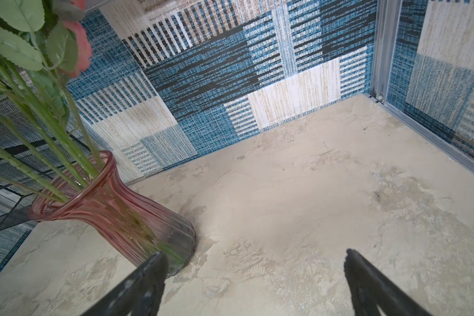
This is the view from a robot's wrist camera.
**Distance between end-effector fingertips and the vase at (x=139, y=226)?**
25.7 cm

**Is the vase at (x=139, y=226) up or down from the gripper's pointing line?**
down

